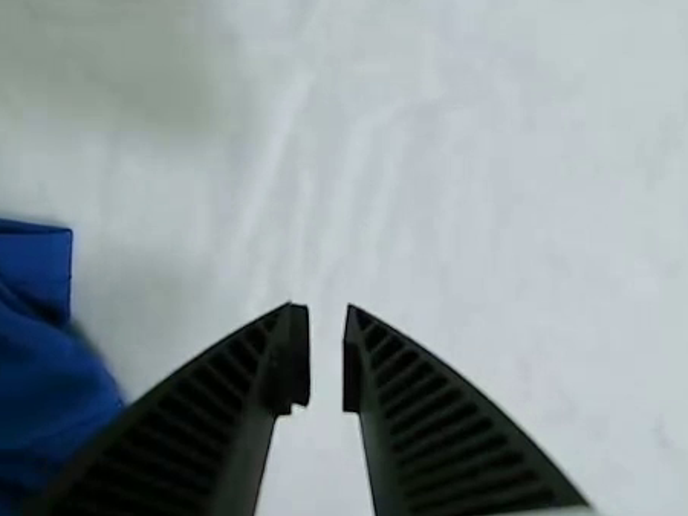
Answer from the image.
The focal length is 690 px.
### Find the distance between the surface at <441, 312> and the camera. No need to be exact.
around 0.17 metres

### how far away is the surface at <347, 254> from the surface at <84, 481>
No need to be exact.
around 0.09 metres

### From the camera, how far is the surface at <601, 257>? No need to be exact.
around 0.17 metres

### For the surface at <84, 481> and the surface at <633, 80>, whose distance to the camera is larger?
the surface at <633, 80>

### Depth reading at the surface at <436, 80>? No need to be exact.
around 0.15 metres

